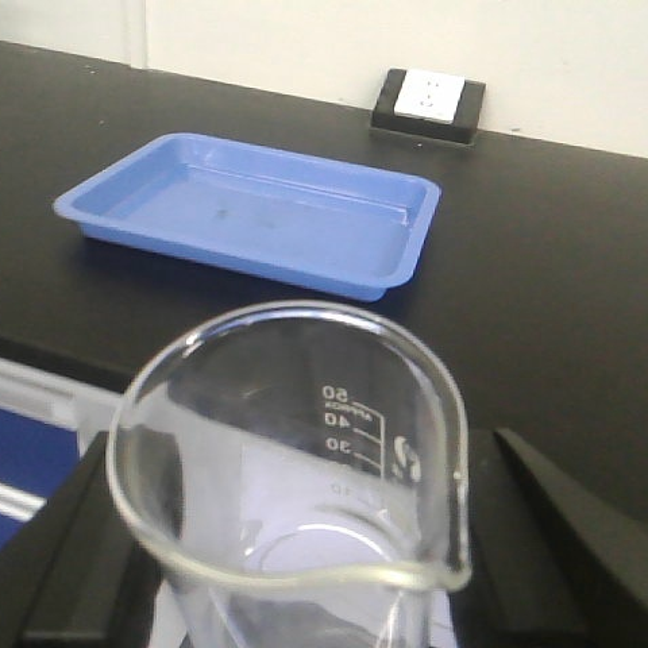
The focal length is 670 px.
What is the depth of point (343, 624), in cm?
9.2
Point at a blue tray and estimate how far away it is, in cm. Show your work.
Pixel: (308, 222)
Opposite edges: (102, 171), (422, 246)
Size in pixels = √((422 − 102)² + (246 − 171)²) = 329 px
True size ≈ 32.7 cm
Distance from the camera = focal length × true size ÷ size in pixels = 670 × 32.7 ÷ 329 = 66.6 cm
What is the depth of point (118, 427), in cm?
10.8
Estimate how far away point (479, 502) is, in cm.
9.6
